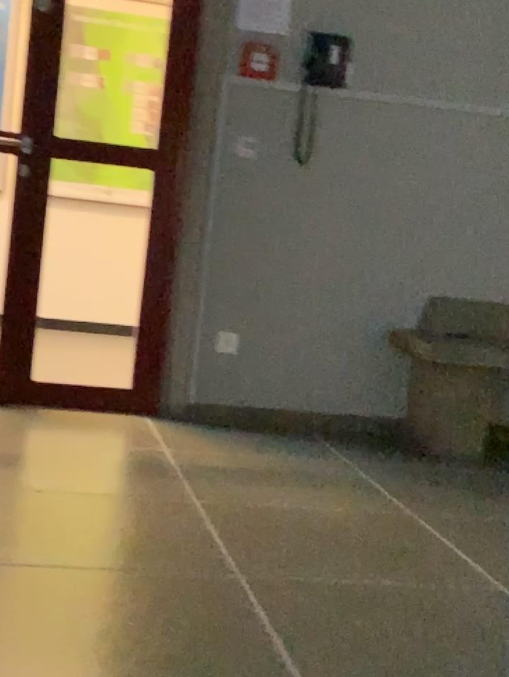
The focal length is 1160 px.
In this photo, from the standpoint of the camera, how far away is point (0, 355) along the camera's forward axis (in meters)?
4.68

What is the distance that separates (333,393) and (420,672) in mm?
2646

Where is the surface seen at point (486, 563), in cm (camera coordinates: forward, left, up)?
(318, -63, -61)

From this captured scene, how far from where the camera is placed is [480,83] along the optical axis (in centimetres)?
489

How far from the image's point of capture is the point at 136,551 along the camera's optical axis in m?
2.90

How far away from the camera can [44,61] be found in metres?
4.55

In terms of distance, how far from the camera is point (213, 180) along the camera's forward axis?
4717mm

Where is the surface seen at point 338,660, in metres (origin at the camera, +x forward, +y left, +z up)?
(2.33, -0.17, -0.64)

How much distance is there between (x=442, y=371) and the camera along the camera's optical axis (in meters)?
4.61

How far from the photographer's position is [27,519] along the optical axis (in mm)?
3063

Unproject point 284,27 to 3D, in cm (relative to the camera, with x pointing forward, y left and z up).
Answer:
(470, -12, 127)

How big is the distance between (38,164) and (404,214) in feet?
5.04

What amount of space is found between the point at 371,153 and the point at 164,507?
6.85 ft

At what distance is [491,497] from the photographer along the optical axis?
4004 mm

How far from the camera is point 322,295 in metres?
4.87
